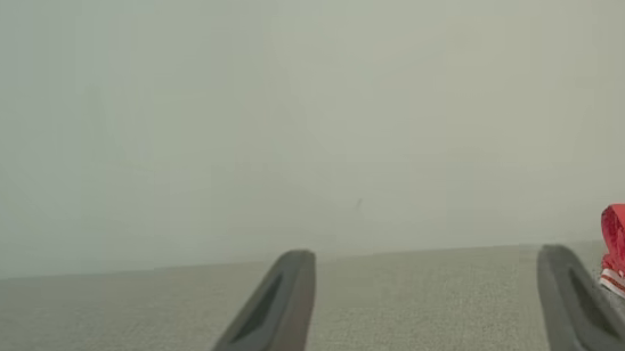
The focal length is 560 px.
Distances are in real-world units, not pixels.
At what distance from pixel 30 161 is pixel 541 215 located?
1.890 ft

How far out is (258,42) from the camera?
0.616m

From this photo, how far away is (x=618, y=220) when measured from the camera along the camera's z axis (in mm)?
333

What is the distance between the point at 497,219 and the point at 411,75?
7.09 inches

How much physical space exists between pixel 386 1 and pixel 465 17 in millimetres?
79

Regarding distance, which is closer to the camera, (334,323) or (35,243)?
(334,323)

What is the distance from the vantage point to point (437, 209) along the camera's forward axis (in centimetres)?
61.2

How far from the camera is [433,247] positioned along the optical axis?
2.048 ft

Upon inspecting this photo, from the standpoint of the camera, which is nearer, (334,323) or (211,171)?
(334,323)

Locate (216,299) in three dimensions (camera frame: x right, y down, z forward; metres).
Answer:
(-0.070, 0.092, 0.436)

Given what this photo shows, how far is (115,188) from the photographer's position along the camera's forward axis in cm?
70.2

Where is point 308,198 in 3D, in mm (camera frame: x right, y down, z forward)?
(-2, 26, 648)

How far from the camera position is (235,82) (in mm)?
634

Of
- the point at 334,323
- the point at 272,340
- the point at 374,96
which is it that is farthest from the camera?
the point at 374,96

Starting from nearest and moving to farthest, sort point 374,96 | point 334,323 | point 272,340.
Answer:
point 272,340 < point 334,323 < point 374,96

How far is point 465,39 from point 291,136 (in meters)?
0.209

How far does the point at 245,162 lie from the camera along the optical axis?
65.4cm

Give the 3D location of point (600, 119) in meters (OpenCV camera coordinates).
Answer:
(0.294, -0.063, 0.541)

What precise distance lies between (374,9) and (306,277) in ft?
1.674

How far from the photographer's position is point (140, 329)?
0.405 m

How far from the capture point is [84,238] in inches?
28.80

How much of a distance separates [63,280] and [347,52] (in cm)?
33.3

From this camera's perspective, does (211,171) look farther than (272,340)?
Yes
